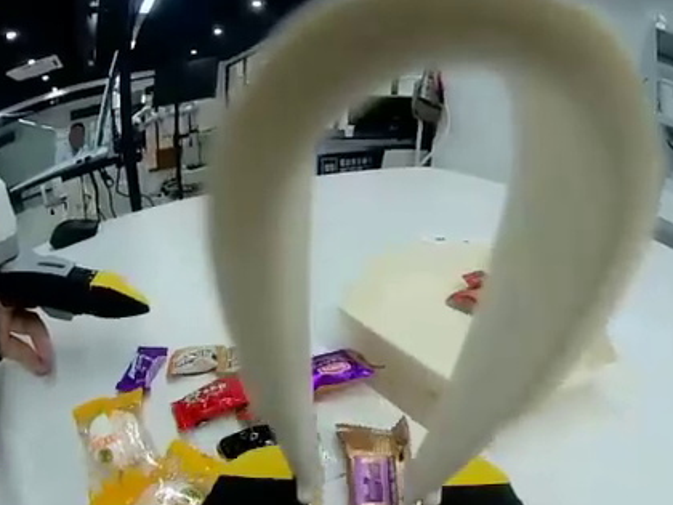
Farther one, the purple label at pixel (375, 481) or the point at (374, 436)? The point at (374, 436).
